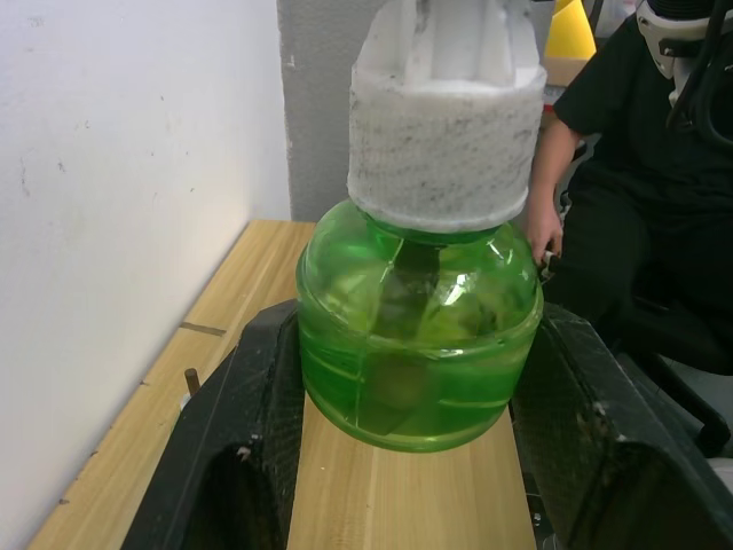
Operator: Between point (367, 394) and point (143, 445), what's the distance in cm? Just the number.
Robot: 30.5
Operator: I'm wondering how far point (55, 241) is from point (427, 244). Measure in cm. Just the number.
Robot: 28.4
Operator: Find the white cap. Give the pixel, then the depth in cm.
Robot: (447, 148), 5.6 cm
